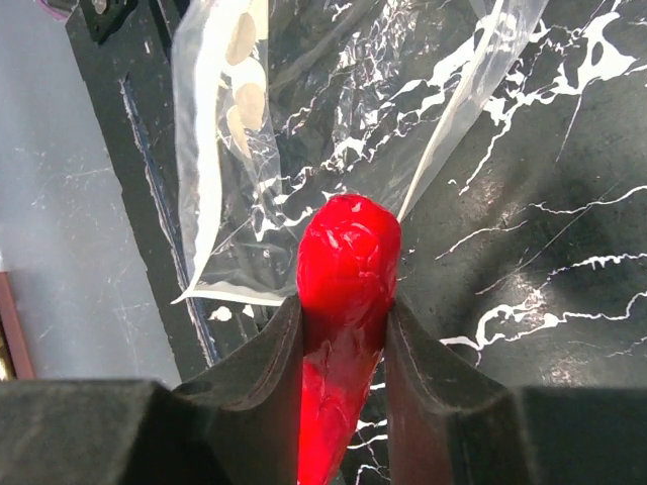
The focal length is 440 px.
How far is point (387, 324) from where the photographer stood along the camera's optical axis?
0.13m

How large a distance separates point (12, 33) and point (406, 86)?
0.53 m

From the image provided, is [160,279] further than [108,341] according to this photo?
No

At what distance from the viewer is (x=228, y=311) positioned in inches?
14.46

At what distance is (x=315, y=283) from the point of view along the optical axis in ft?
0.40

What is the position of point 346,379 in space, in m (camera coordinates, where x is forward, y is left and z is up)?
(0.139, -0.007, -0.044)

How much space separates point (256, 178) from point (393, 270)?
22.3 centimetres

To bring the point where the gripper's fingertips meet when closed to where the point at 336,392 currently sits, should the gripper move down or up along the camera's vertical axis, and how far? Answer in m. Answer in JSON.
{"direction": "down", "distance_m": 0.029}

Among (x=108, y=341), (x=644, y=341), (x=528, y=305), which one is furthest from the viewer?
(x=108, y=341)

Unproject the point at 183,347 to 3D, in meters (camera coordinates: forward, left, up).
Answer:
(0.406, 0.127, -0.095)

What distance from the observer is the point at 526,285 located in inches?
8.59

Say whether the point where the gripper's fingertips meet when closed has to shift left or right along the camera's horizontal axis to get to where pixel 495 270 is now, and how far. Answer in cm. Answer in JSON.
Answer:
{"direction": "right", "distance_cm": 8.3}

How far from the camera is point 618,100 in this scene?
18.5 centimetres

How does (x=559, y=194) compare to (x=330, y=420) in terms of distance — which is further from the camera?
(x=559, y=194)

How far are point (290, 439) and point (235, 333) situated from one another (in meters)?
0.29

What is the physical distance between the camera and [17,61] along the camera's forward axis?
1.777 feet

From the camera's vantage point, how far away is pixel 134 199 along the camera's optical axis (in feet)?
1.39

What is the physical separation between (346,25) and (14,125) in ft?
1.65

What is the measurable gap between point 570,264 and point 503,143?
6.8 cm

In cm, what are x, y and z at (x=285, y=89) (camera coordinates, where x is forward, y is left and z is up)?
(29.9, 2.5, 10.3)

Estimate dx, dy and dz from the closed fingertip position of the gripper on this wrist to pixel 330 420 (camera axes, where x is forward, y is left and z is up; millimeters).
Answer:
(3, 6, -42)

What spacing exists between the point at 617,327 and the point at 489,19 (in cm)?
16.2

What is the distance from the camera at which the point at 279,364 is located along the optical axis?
8.8 centimetres

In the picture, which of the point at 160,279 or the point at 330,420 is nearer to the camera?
the point at 330,420

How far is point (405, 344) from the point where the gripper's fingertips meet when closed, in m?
0.05

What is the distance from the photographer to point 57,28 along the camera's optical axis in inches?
18.74

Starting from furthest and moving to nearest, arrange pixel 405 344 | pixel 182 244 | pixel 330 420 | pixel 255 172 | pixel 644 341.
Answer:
pixel 182 244 → pixel 255 172 → pixel 644 341 → pixel 330 420 → pixel 405 344
